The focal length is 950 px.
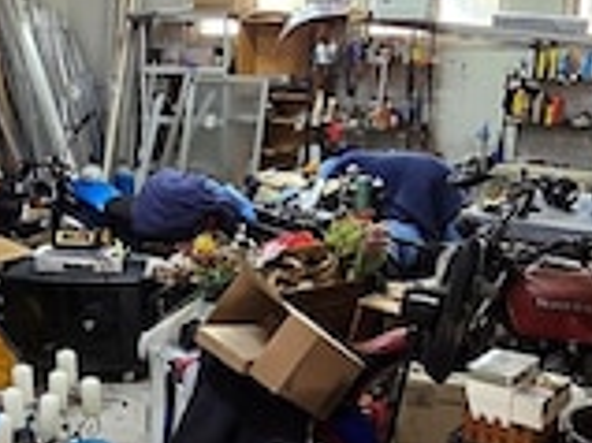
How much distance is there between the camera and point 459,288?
2.88m

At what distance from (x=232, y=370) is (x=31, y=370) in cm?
132

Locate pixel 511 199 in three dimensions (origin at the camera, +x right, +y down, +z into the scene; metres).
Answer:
(1.01, -0.10, 4.58)

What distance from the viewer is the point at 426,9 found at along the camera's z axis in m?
6.59

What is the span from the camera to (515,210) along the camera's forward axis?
4284 millimetres

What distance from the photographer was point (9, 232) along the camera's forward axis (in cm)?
536

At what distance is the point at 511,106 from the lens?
6.30m

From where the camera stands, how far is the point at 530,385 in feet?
6.47

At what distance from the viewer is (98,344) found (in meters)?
4.07

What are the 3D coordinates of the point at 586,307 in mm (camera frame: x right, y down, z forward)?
(910, 278, 3055)

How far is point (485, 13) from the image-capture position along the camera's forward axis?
672 centimetres

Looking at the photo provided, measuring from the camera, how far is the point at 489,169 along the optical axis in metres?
5.68

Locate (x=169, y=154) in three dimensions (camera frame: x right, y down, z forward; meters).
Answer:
(-0.99, -0.50, 7.34)
